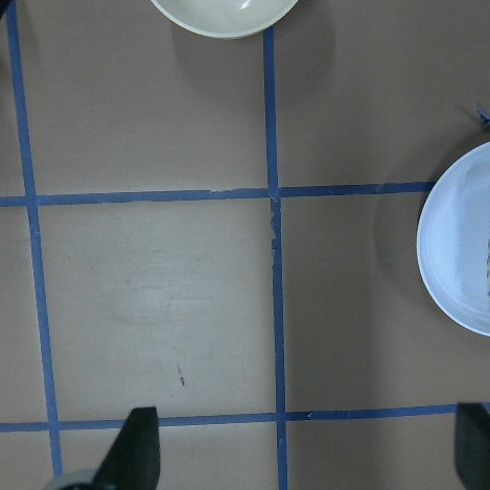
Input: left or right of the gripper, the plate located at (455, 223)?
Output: Right
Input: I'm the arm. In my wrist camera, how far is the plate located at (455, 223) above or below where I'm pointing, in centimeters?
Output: 3.8 cm up
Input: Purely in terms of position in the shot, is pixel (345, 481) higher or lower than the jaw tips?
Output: Lower
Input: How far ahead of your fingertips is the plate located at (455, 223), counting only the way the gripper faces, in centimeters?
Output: Approx. 33.7 cm
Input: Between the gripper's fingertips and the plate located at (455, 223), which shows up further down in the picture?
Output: The gripper's fingertips
